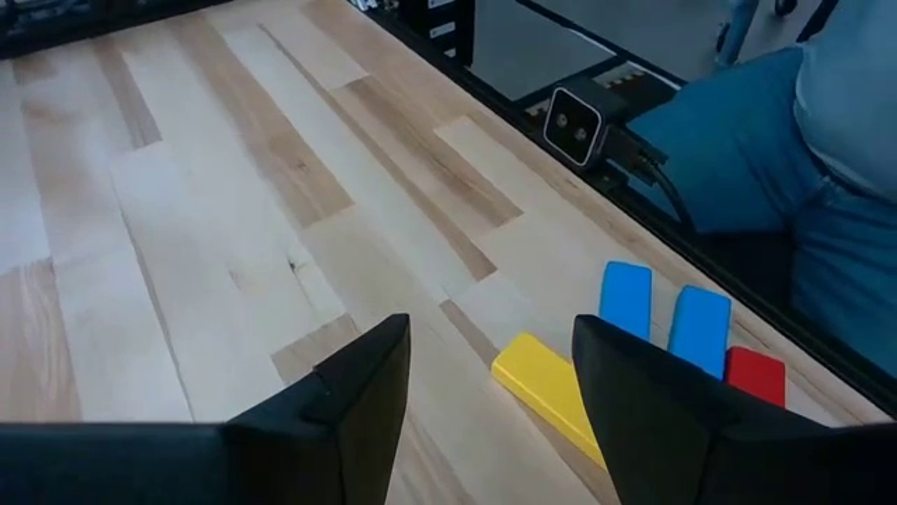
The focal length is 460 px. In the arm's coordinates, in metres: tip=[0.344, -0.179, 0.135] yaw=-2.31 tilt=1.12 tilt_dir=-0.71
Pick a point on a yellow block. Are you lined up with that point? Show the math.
Yellow block: at (551, 389)
Spot straight below the gripper: (493, 494)
Offset right in the picture ≈ 0.029 m
Offset up in the picture ≈ 0.039 m
Picture right, in the arm's axes = (cos(yaw), sin(yaw)) = (cos(-2.31), sin(-2.31)) = (-0.674, -0.739)
Picture up, in the arm's axes = (-sin(yaw), cos(yaw)) = (0.739, -0.674)
Move = offset right × picture right + offset up × picture up = 0.029 × (-0.674, -0.739) + 0.039 × (0.739, -0.674) = (0.009, -0.048) m
Target = tip + move = (0.344, -0.179) + (0.009, -0.048) = (0.353, -0.227) m
Length of the move = √(0.009² + (-0.048)²) = 0.049 m
Lined up (within 0.02 m)? 0.049 ≥ 0.02, so no
